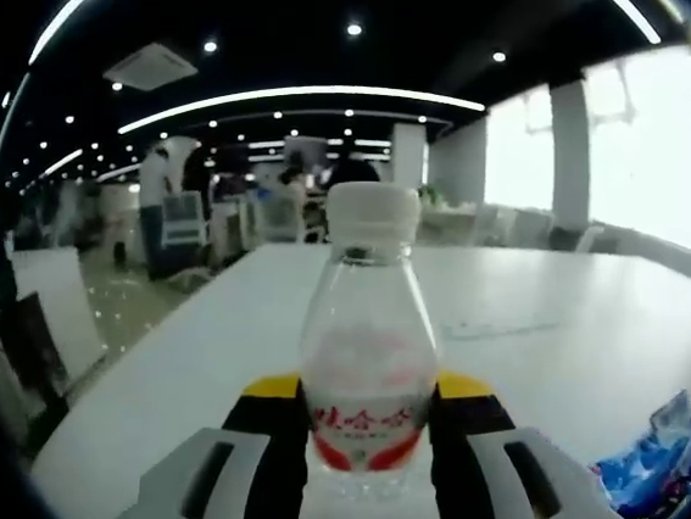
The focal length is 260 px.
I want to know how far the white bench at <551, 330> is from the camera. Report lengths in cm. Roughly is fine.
30
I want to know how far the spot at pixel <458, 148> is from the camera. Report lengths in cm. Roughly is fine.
475
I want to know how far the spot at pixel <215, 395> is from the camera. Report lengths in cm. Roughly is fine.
21
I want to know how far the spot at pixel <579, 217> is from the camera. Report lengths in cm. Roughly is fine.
188
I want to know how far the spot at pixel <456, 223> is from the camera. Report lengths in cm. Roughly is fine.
304
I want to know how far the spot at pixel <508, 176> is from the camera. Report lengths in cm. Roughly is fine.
326
